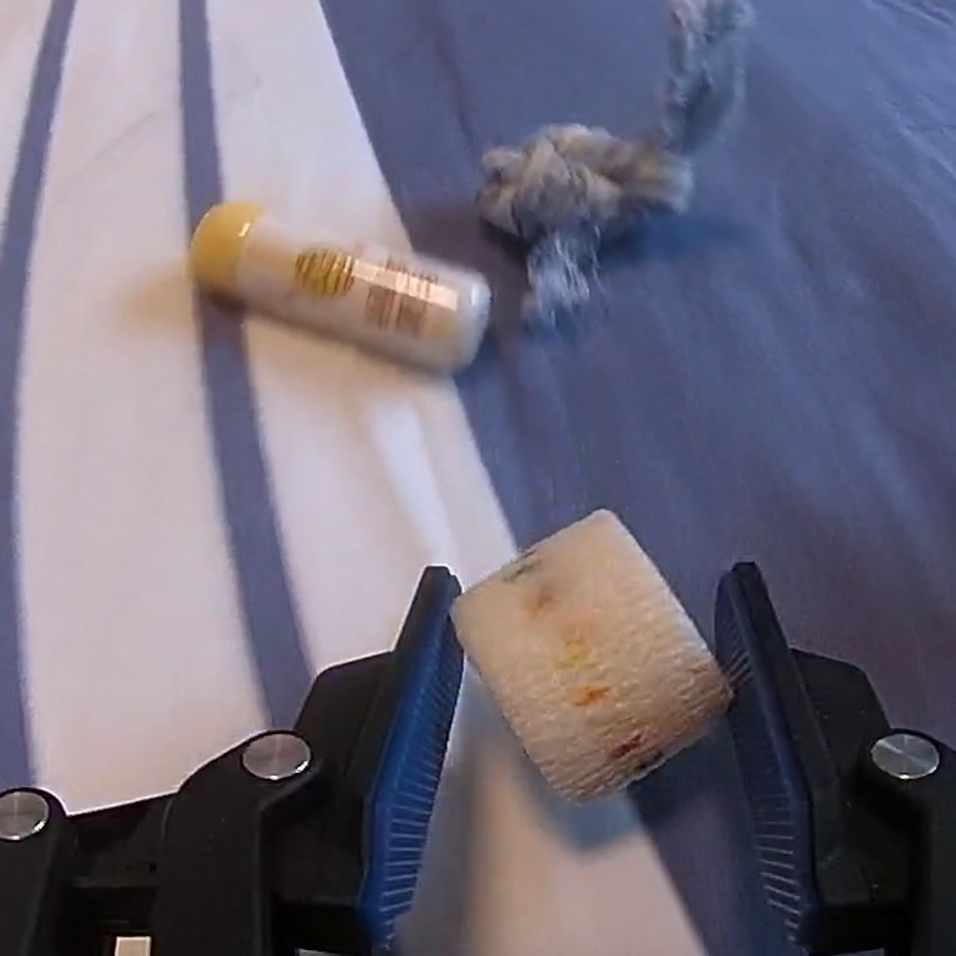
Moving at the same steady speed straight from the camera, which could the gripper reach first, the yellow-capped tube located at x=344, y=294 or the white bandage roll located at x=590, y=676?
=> the white bandage roll
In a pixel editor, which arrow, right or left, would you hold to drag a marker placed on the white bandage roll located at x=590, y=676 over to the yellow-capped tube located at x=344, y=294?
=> left
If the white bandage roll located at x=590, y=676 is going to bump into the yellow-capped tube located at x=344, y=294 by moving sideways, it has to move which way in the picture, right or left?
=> left
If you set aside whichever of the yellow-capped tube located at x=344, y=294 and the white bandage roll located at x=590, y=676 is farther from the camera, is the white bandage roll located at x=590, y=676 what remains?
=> yes
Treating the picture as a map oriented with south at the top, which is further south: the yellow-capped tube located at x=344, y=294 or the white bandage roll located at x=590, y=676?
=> the yellow-capped tube
